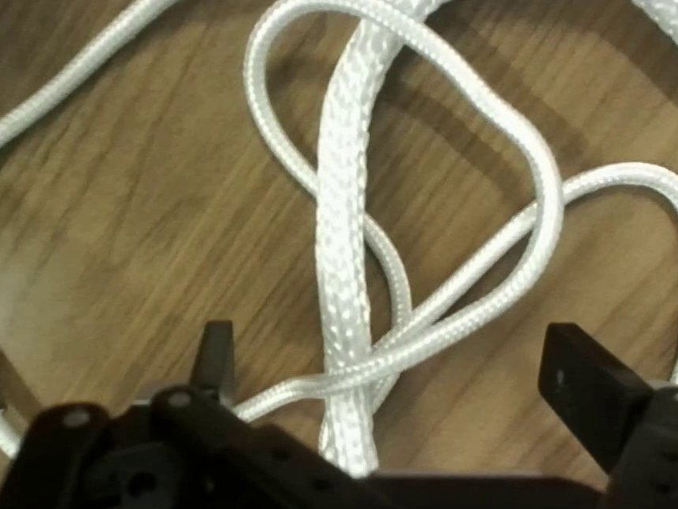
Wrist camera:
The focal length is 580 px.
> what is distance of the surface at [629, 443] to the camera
Roughly 10.0 centimeters from the viewpoint.
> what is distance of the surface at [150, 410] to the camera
Roughly 11.0 centimeters from the viewpoint.
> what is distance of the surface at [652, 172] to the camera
Roughly 18.4 centimeters from the viewpoint.
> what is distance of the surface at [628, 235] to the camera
Roughly 19.1 centimeters from the viewpoint.
